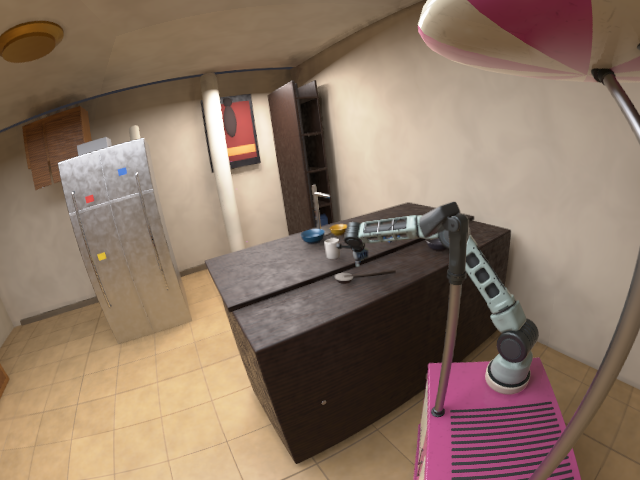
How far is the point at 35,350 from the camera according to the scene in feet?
7.41

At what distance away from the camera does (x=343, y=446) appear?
1.39m

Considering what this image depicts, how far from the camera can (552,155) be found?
1.45 m

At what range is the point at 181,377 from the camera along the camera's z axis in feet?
6.67

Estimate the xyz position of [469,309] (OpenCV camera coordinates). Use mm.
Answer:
(944, 439, 1709)

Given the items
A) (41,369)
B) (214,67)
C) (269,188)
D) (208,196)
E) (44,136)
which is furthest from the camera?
(269,188)

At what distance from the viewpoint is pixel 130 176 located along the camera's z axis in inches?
88.17

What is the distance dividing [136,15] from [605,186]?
3.16 meters

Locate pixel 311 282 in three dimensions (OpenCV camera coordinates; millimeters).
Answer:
(-42, 210, 1476)

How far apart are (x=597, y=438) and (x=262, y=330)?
6.447 ft

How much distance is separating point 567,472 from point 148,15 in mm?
3133

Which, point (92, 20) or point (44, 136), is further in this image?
point (44, 136)

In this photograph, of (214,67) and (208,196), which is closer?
(214,67)

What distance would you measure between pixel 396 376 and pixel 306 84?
3392 millimetres

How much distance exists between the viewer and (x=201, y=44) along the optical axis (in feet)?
7.56

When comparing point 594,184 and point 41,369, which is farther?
point 41,369

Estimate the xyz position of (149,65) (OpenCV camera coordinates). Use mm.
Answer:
(-1782, -1824, 2429)

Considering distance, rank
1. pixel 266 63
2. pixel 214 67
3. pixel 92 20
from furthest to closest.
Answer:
pixel 266 63 > pixel 214 67 > pixel 92 20

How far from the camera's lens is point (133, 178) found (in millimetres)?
2257

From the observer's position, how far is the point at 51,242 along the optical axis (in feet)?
9.63

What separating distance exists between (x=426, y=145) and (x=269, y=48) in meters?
2.04

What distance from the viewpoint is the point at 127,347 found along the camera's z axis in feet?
7.92

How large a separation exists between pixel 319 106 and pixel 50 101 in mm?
3274
